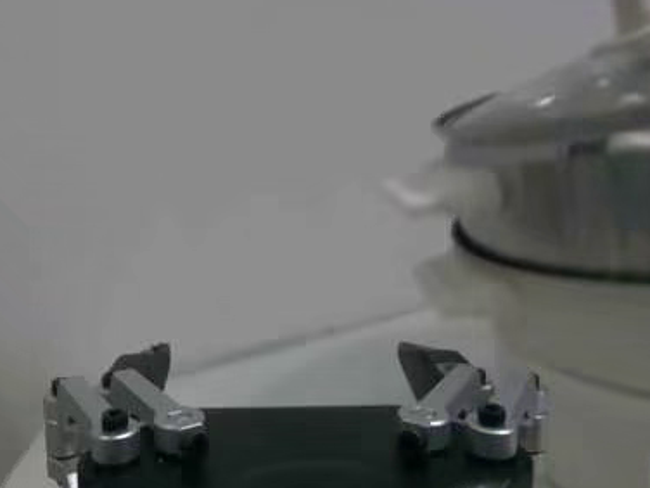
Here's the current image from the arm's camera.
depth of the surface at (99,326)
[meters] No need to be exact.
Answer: 0.60 meters
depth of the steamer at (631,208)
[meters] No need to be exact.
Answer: 0.24 meters
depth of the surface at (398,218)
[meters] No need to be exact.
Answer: 0.62 meters
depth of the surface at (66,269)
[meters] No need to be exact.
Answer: 0.58 meters
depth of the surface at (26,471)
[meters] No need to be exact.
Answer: 0.50 meters
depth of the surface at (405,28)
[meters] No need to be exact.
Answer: 0.58 meters
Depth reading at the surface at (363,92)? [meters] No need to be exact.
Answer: 0.58 meters
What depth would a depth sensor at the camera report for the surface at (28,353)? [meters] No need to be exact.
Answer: 0.60 meters
